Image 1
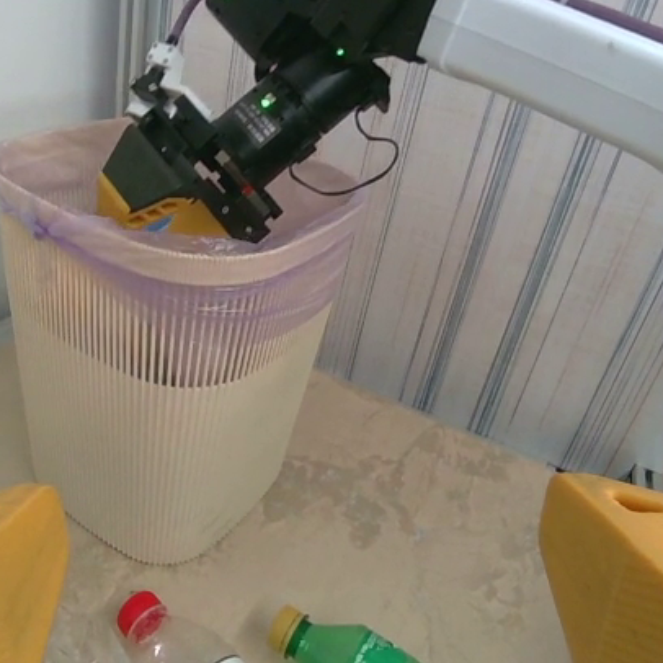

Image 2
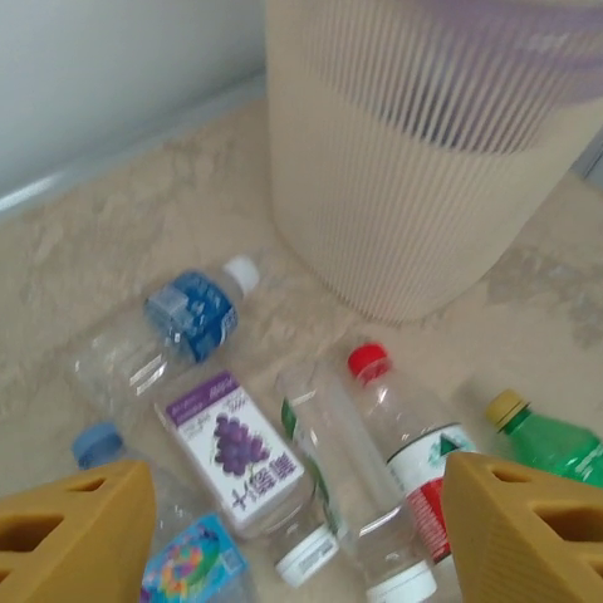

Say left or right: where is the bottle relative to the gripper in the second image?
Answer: Right
